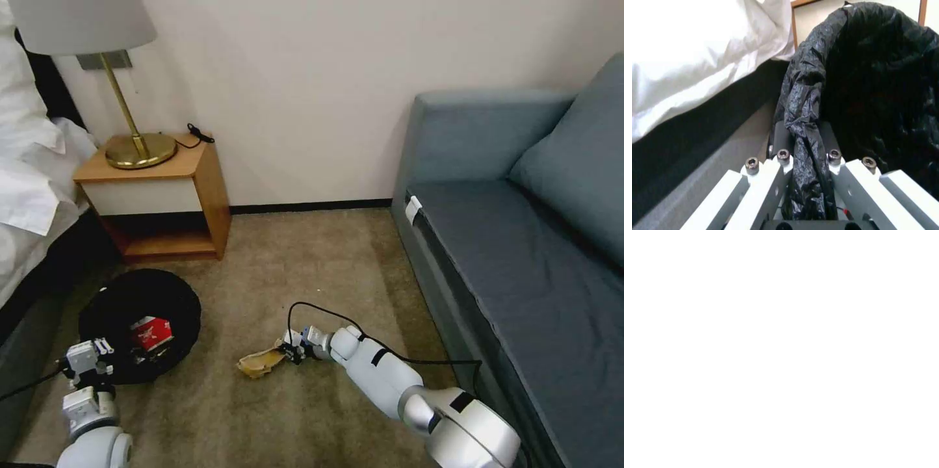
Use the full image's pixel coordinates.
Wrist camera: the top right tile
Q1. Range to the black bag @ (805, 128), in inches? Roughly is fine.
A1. 4 inches.

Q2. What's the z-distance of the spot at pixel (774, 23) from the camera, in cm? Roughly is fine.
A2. 48 centimeters.

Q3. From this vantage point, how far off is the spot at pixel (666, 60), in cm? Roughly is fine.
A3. 26 centimeters.

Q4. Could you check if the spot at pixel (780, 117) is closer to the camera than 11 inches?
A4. Yes.

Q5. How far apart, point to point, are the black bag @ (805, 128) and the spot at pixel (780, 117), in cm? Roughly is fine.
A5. 4 centimeters.

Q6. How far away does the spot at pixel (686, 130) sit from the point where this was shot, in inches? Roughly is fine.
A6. 14 inches.

